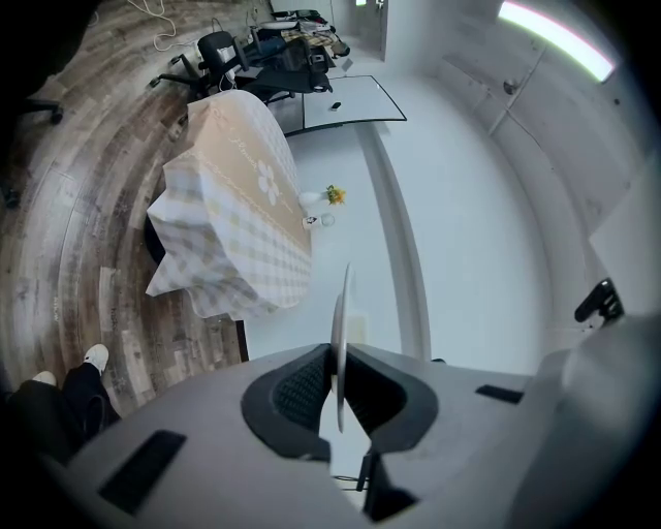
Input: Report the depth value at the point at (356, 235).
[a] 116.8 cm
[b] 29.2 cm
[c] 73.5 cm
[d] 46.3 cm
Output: [a] 116.8 cm
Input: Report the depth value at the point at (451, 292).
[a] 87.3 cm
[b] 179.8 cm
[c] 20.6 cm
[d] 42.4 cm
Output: [a] 87.3 cm
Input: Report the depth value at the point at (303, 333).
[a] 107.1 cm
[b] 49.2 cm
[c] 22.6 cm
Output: [a] 107.1 cm
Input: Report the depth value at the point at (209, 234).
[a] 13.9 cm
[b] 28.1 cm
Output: [b] 28.1 cm
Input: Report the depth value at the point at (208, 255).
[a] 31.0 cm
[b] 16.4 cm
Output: [a] 31.0 cm
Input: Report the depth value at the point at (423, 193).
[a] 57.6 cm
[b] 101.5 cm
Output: [b] 101.5 cm
